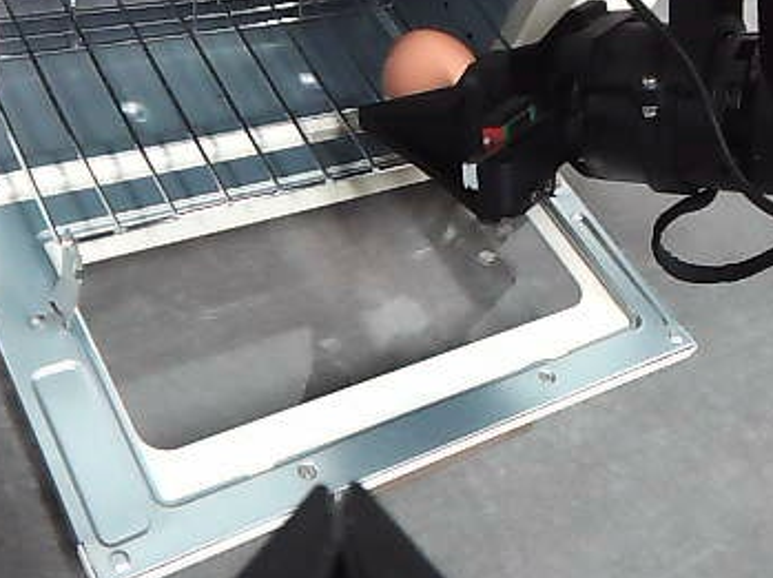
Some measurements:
find the forward offset of the egg from the fingertips along the gripper's pointing direction
Use inches. Number only.
14.7
Is the egg leftward or rightward of the gripper?
right
